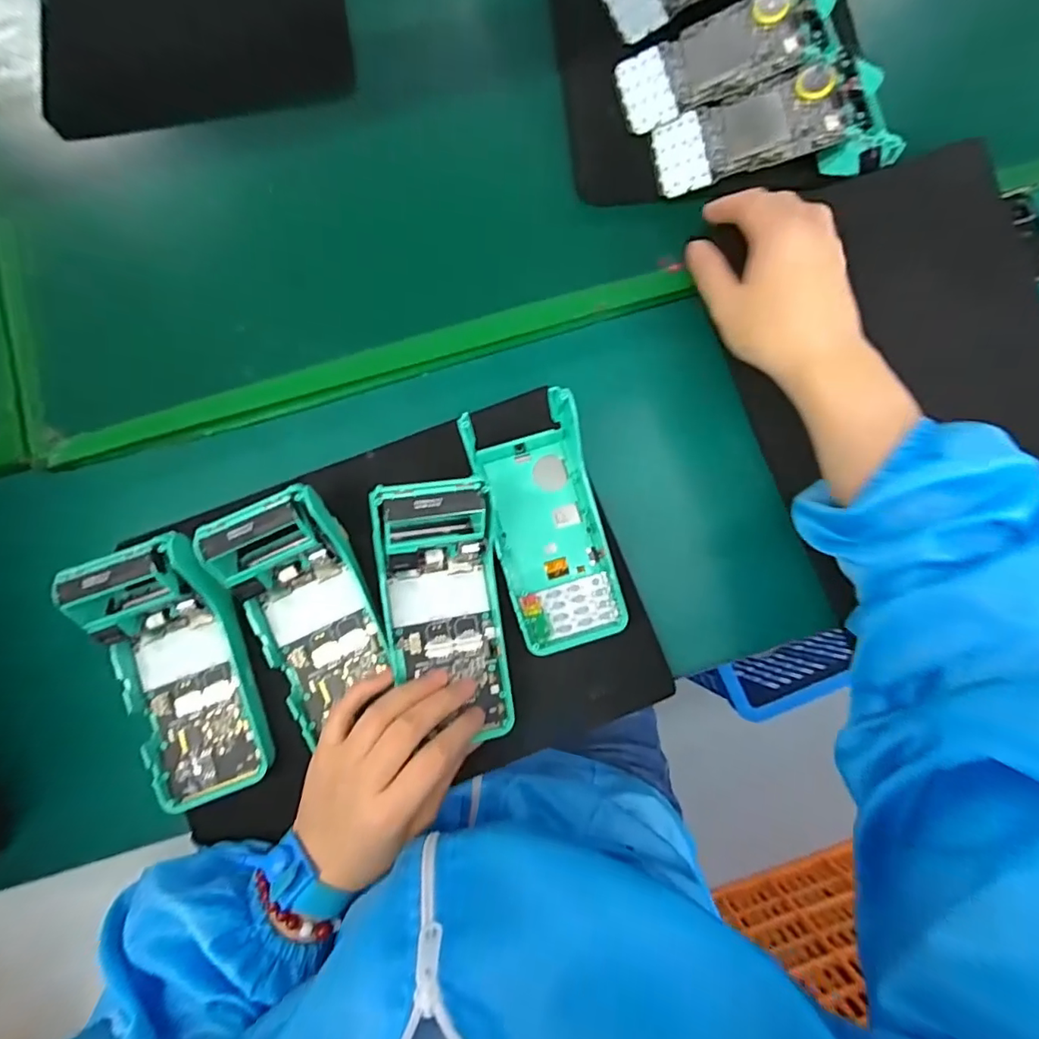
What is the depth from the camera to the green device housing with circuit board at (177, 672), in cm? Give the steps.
Opposite edges: (115, 552), (242, 790)
Real span across the view: about 18.4 cm
Apparent span = sqrt((242 - 115)^2 + (790 - 552)^2) = 270 px
Focal length: about 540 px
Distance = focal length * real span / apparent span = 540 * 18.4 / 270 = 36.8 cm
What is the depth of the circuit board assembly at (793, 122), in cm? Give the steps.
Opposite edges: (658, 187), (903, 141)
Real span across the view: about 18.6 cm
Apparent span = sqrt((903 - 658)^2 + (187 - 141)^2) = 249 px
Distance = focal length * real span / apparent span = 540 * 18.6 / 249 = 40.3 cm
